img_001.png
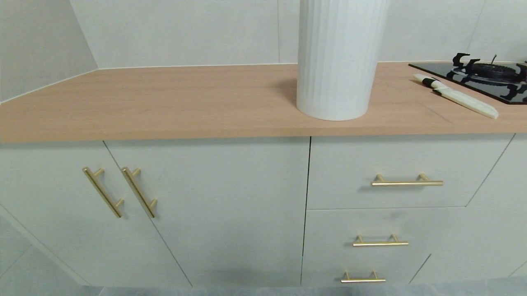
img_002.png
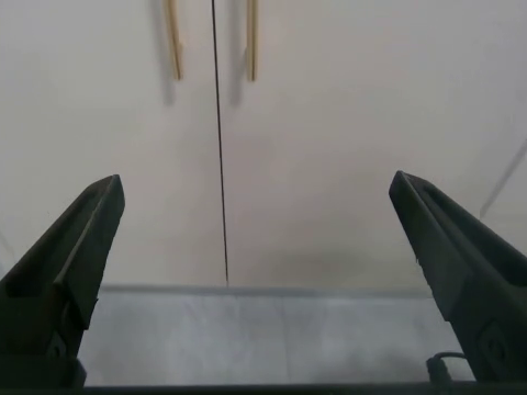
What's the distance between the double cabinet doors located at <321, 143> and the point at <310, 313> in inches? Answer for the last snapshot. approx. 19.7 inches
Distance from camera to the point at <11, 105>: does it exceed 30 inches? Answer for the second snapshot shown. nope
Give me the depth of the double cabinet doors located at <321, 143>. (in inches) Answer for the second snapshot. approx. 18.6 inches
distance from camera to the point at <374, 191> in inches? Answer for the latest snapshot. approx. 21.3 inches
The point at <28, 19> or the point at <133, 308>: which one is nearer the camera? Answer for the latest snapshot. the point at <28, 19>
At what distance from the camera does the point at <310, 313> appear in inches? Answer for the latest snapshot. approx. 32.9 inches
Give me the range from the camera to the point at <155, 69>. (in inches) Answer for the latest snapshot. approx. 15.2 inches
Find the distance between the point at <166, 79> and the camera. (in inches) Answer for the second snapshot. approx. 15.6 inches
